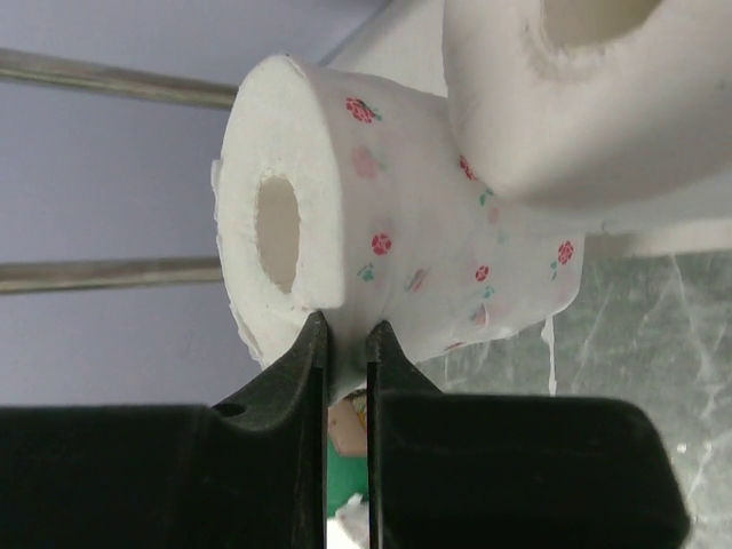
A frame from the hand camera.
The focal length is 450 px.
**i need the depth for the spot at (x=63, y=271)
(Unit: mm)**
341 mm

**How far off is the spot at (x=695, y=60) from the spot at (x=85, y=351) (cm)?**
70.5 cm

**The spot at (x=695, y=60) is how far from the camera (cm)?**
9.4 cm

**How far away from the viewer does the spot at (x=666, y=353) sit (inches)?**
9.6 in

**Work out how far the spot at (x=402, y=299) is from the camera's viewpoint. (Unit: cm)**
14.0 cm

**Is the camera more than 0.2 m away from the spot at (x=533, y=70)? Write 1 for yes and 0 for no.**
0

